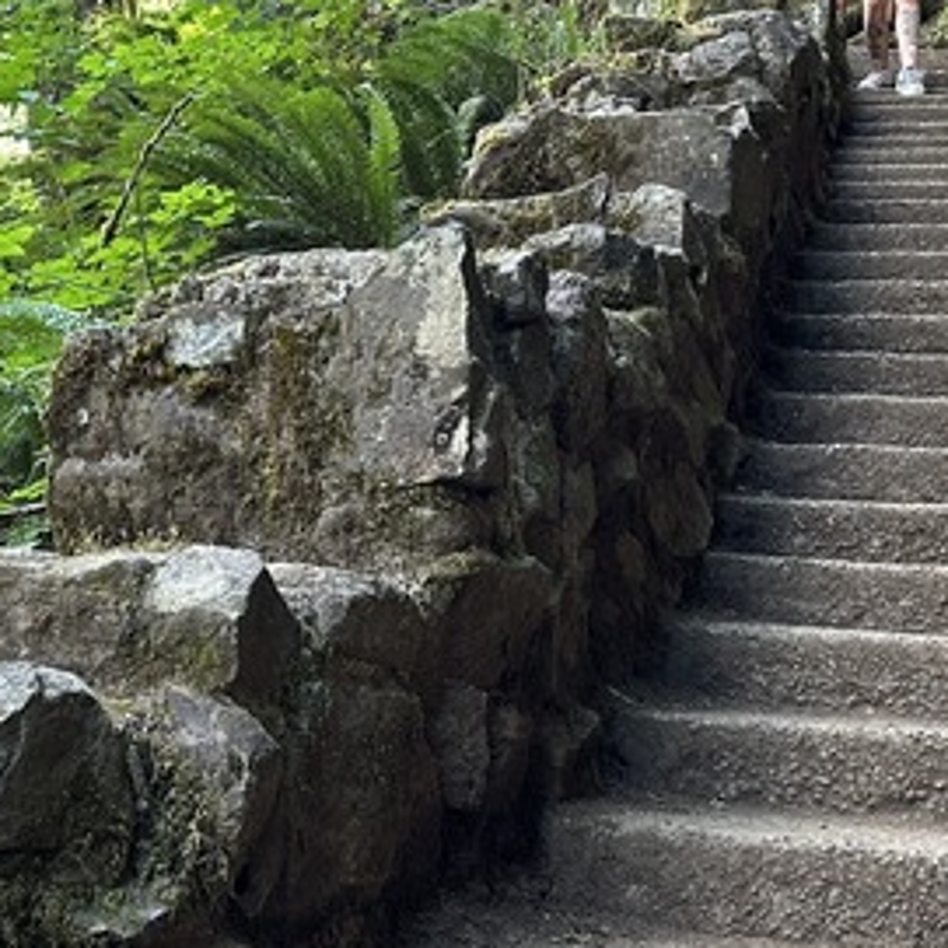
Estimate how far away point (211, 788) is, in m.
2.365
